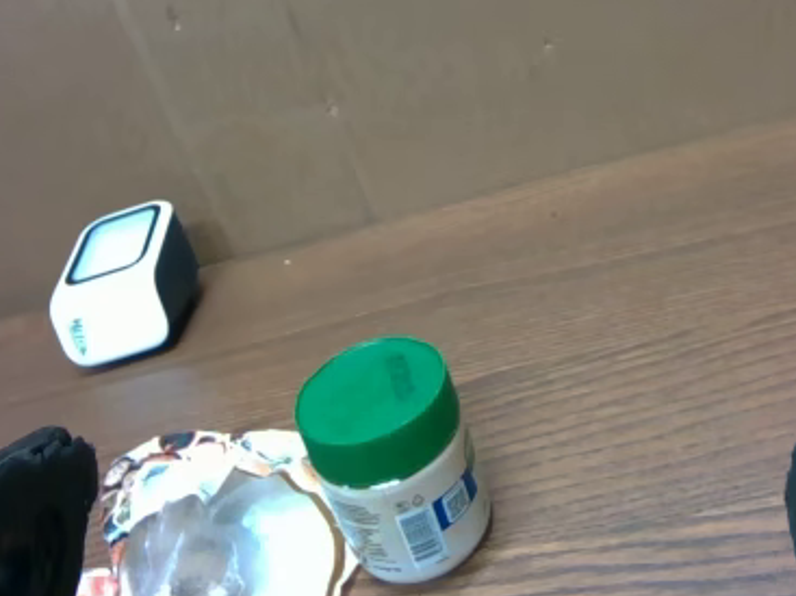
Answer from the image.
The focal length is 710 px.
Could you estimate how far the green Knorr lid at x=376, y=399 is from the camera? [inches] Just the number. 11.2
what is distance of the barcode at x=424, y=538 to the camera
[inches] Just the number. 11.2
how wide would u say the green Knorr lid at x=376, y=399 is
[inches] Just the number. 2.4
